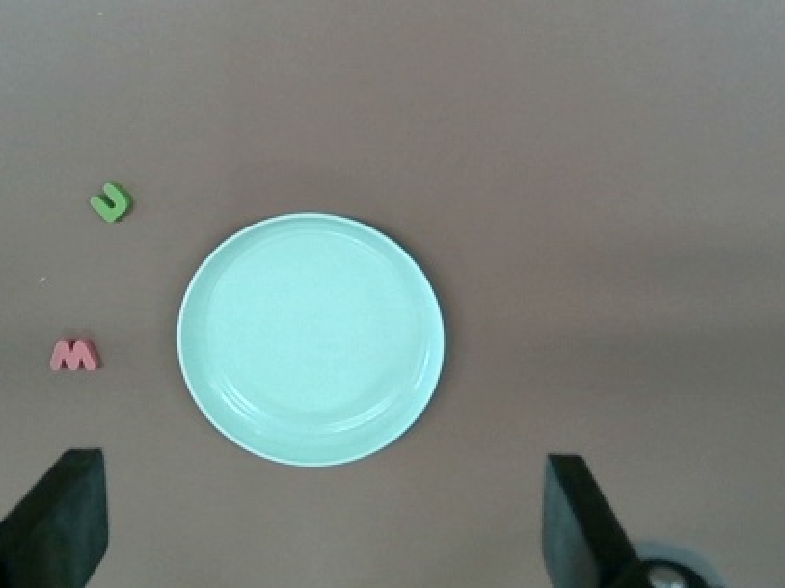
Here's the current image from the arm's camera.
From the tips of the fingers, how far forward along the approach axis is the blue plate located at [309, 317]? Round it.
0.40 metres
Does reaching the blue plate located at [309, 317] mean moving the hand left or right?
left
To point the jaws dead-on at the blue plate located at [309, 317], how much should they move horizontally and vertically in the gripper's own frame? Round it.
left 0.04 metres, down 0.08 metres
